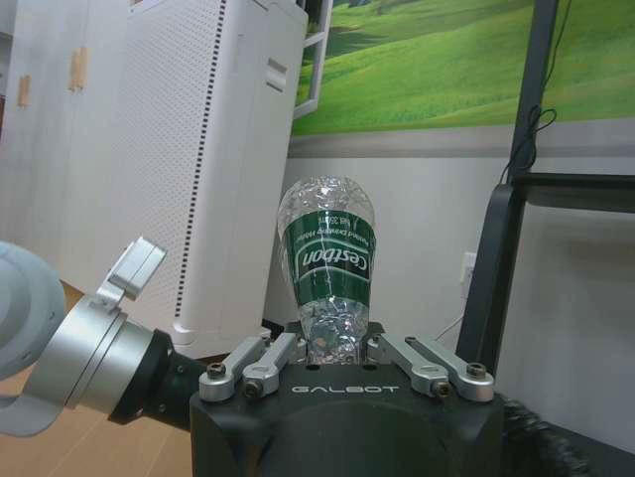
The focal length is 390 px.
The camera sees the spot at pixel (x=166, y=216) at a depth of 40.1 inches.
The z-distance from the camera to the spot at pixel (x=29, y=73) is 78.8 inches.
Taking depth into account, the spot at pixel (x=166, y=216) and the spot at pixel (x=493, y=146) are 34.6 inches apart.
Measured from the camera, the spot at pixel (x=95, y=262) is 51.8 inches away.
